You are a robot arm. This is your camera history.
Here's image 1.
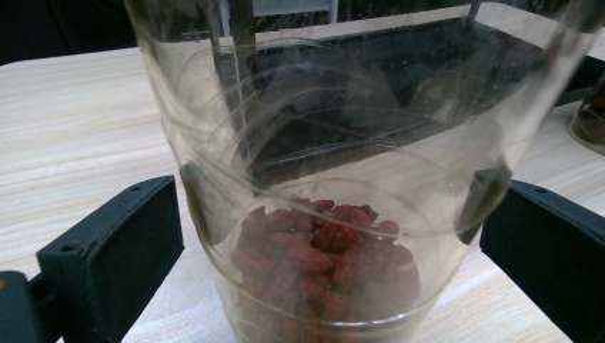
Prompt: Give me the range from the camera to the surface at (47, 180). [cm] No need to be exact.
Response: 21

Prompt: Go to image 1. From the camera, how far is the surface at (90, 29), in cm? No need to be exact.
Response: 171

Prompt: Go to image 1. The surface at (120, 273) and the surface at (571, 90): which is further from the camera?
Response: surface at (571, 90)

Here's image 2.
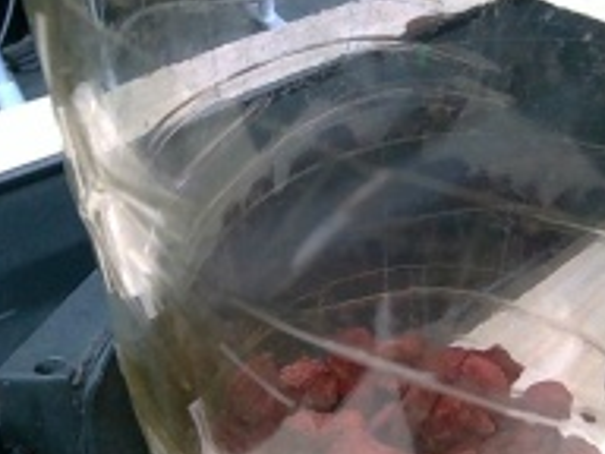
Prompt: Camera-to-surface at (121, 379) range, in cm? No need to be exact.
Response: 8

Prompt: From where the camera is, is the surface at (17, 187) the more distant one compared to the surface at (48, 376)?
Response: Yep

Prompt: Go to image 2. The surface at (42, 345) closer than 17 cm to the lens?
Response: Yep

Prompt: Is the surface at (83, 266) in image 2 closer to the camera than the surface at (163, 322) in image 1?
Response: Nope

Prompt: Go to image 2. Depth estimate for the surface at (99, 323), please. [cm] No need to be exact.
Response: 8

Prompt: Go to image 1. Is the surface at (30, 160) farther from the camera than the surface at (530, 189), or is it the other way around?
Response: surface at (30, 160)

